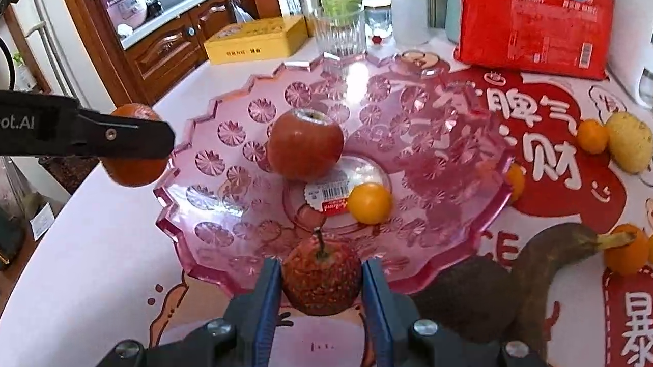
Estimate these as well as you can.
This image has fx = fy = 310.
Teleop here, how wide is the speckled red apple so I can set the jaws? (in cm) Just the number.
3.1

